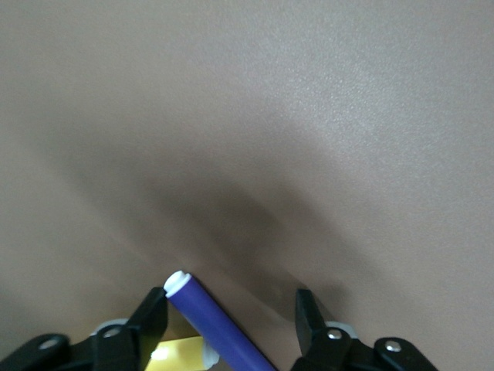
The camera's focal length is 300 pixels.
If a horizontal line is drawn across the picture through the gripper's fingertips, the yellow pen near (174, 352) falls below it.
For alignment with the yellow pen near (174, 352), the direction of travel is left.
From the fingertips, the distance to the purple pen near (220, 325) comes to 1.9 centimetres.
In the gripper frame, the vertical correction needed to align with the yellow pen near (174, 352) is 2.0 centimetres down.
